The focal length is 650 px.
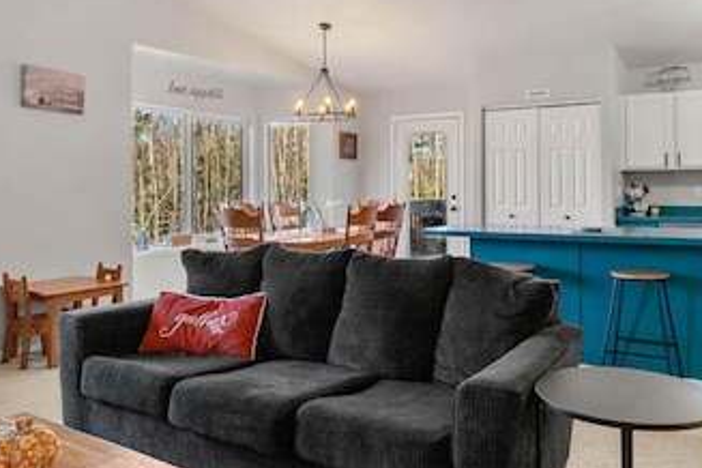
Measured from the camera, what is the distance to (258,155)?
7872 millimetres

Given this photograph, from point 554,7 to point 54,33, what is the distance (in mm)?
4059

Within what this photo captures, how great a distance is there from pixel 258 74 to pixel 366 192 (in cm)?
213

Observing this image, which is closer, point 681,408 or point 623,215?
point 681,408

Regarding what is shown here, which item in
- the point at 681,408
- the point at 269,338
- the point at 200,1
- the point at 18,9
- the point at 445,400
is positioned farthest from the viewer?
the point at 200,1

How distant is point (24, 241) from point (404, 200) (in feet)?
14.2

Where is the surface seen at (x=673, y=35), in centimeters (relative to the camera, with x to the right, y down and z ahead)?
(296, -183, 575)

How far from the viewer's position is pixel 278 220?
20.7 feet

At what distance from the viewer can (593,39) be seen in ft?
19.7

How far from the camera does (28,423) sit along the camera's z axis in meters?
1.92

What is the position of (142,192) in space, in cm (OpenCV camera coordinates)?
(-208, -44, 663)

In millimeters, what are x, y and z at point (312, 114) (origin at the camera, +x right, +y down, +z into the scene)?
(-434, -1388, 7468)

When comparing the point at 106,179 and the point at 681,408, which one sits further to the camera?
the point at 106,179

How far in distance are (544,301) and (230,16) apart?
4697 millimetres

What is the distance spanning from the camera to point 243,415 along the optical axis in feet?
7.79

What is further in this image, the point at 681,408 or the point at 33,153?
the point at 33,153

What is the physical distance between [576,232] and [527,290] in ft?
5.98

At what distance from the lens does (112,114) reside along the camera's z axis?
537cm

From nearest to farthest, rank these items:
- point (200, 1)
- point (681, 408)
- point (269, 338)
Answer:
point (681, 408)
point (269, 338)
point (200, 1)

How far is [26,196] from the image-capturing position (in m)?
4.84

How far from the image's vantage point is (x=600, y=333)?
415 cm

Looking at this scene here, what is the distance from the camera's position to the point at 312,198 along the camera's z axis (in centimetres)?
807

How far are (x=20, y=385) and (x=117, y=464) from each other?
102 inches
